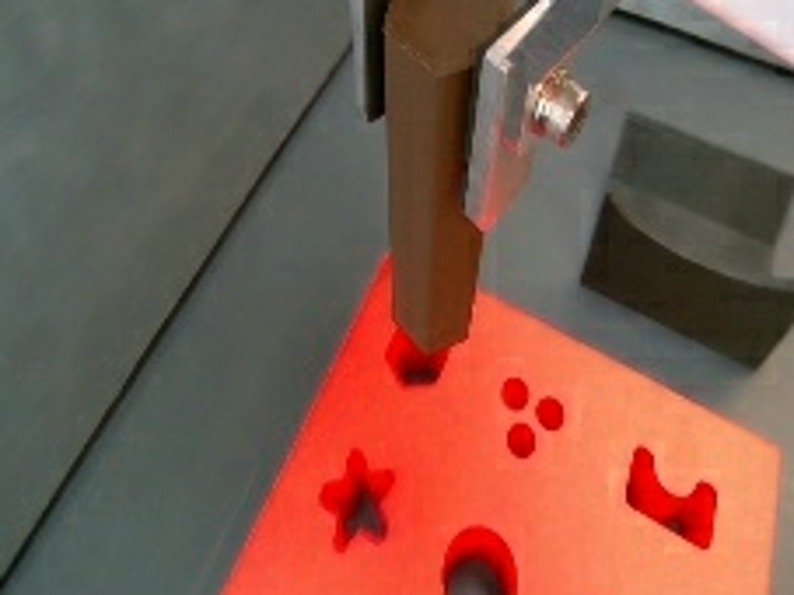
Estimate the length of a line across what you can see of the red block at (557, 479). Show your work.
Real size ≈ 25.2 cm
Edges: (281, 479), (774, 479)
Size in the image = 774 - 281 = 493 px
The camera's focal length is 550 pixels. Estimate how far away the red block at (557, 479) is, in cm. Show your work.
Depth = focal length · real size / size in the image = 550 · 25.2 / 493 = 28.1 cm
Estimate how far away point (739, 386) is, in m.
0.35
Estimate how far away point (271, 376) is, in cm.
36.6
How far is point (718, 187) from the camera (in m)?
0.39
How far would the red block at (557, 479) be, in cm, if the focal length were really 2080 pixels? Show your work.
Depth = focal length · real size / size in the image = 2080 · 25.2 / 493 = 106.3 cm
